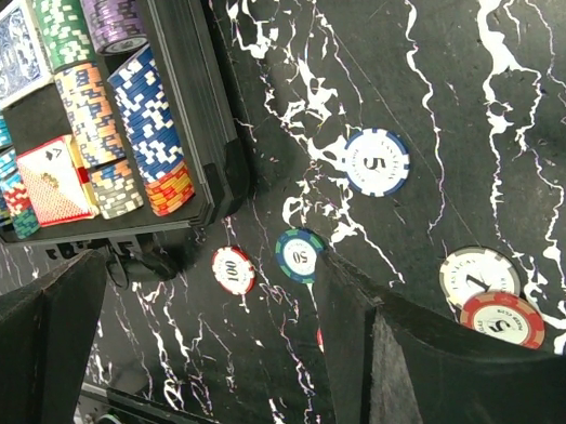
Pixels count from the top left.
**Question:** Would you say the point at <135, 278> or the point at <544, 416> is farther from the camera?
**Answer:** The point at <135, 278>

**Question:** Camera distance of the point at <491, 272>?
**Answer:** Roughly 26 cm

**Question:** What's the length of the vector from the point at <483, 263> to the point at <466, 57>?
**Answer:** Roughly 11 cm

**Question:** Give the depth of the point at <74, 234> relative to the camera.
**Answer:** Roughly 39 cm

**Question:** From where this photo was taken, how far away is the point at <483, 263>?
**Answer:** Roughly 26 cm

**Question:** How far from the point at <544, 416> is the point at <135, 278>?
**Answer:** Roughly 40 cm

